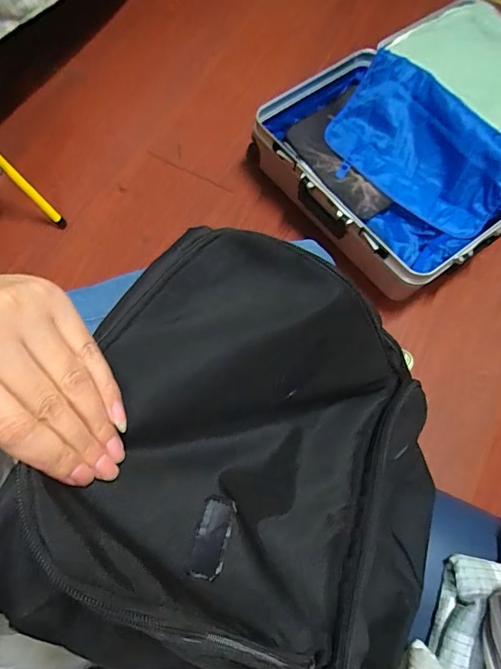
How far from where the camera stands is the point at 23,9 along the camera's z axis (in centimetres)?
118.3

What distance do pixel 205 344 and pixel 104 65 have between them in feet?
4.91

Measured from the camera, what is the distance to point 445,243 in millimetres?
1142

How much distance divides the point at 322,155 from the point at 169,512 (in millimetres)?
1223

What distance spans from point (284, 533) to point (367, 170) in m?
1.16

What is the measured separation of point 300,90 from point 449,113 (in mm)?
388

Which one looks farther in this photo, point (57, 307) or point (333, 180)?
point (333, 180)

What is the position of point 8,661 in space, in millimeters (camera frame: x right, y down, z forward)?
(-175, 237, 262)

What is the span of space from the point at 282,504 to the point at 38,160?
136.5 centimetres

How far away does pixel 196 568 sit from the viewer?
0.751 ft

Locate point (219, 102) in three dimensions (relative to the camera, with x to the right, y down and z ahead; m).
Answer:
(-0.103, -0.733, 1.455)

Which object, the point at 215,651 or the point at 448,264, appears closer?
the point at 215,651

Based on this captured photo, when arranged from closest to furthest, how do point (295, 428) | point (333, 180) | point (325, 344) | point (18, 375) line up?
point (18, 375), point (325, 344), point (295, 428), point (333, 180)

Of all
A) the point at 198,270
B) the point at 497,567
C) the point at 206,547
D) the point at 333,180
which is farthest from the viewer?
the point at 333,180

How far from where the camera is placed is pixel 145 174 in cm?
132.2

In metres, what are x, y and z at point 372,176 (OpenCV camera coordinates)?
(0.343, -0.428, 1.238)

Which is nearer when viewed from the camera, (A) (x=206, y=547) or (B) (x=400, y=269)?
(A) (x=206, y=547)

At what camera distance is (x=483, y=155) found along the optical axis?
111.8 cm

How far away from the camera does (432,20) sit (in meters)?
1.26

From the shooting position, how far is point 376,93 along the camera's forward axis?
1223 mm

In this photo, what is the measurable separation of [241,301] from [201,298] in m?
0.03

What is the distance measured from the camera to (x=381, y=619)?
404 millimetres

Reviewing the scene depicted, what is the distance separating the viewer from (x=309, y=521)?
1.007 ft
